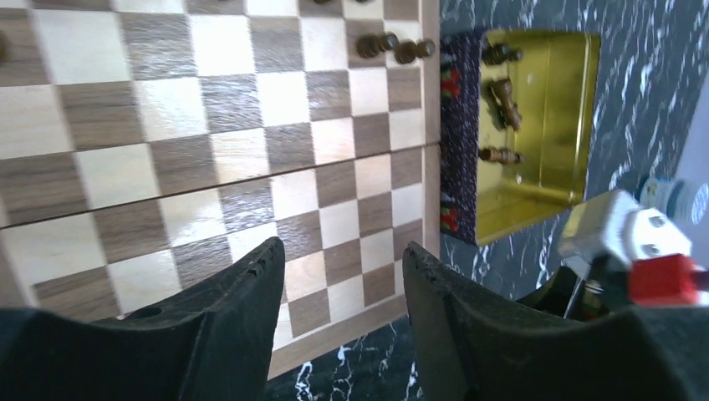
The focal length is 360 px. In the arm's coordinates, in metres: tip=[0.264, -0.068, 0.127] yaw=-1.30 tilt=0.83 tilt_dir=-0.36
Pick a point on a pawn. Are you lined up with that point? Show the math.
Pawn: at (373, 43)
Spot straight below the gripper: (266, 204)
Error right in the picture ≈ 0.067 m
Error up in the picture ≈ 0.096 m
Picture right, in the arm's axes = (cos(yaw), sin(yaw)) = (cos(-1.30), sin(-1.30)) = (0.267, -0.964)
Picture up, in the arm's axes = (-sin(yaw), cos(yaw)) = (0.964, 0.267)
Move = error right × picture right + error up × picture up = 0.067 × (0.267, -0.964) + 0.096 × (0.964, 0.267) = (0.110, -0.039) m
New position = tip + move = (0.264, -0.068) + (0.110, -0.039) = (0.374, -0.107) m
Distance to move = √(0.110² + (-0.039)²) = 0.117 m
Lined up (within 0.02 m)? 0.117 ≥ 0.02, so no
